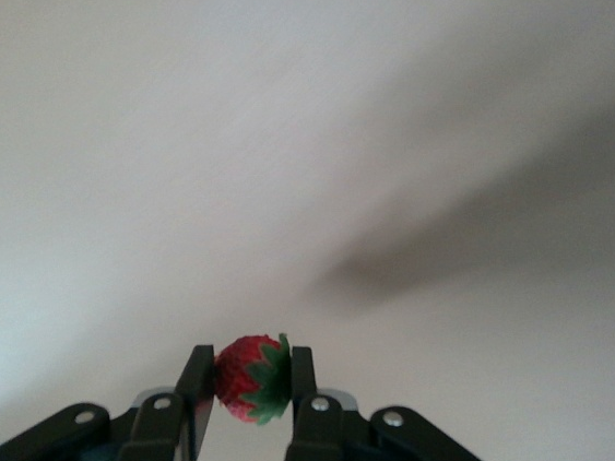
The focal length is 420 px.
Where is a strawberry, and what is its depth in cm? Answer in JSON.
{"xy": [251, 368], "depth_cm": 14.4}
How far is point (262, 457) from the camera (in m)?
0.29
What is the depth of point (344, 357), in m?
0.25
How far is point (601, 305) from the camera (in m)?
0.20
